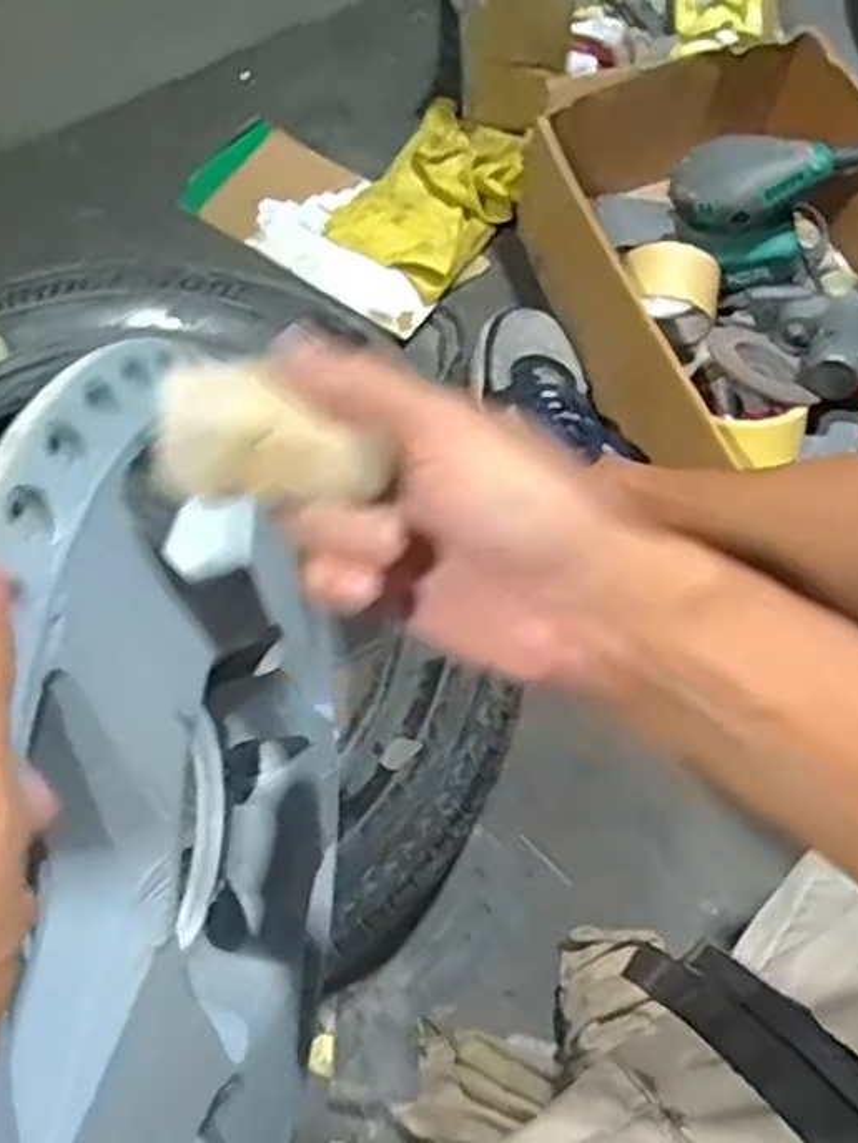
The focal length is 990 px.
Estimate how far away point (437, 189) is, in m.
0.881
